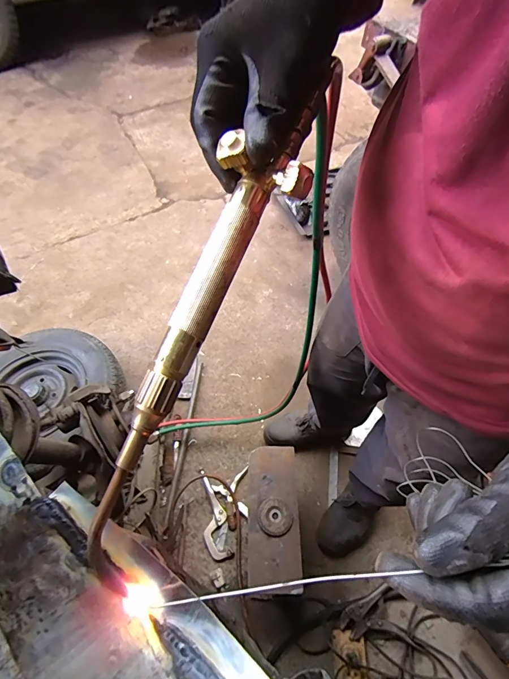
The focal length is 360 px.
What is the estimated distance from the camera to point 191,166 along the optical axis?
2.317 metres

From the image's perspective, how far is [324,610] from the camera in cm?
98.2

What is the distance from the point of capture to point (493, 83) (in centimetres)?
19.1

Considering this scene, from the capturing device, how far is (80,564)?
243 millimetres

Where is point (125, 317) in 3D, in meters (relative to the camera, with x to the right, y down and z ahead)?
(-0.561, -0.095, 1.564)

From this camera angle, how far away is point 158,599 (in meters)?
0.250

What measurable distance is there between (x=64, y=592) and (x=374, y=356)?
43.6 cm

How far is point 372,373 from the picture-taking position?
565 millimetres

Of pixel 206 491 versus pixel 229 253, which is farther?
pixel 206 491

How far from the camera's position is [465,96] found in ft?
0.703

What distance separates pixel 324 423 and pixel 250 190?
806mm

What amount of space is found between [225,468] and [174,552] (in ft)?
0.905

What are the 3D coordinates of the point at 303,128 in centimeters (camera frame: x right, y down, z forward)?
(3.7, -15.8, 26.8)

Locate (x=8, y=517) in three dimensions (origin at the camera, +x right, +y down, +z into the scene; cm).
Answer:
(-15.9, 11.5, 23.2)

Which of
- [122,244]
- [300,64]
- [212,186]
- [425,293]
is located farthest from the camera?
[212,186]

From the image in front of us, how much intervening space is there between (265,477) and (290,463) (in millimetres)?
78

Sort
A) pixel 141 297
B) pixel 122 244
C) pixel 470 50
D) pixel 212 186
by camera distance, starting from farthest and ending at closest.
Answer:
pixel 212 186 → pixel 122 244 → pixel 141 297 → pixel 470 50

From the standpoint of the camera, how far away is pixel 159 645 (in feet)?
0.785

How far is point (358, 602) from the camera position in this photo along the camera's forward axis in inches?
38.11

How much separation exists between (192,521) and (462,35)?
1.200 meters

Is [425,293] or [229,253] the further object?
[425,293]

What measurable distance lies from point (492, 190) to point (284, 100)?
0.149 metres

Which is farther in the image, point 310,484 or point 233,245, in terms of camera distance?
point 310,484
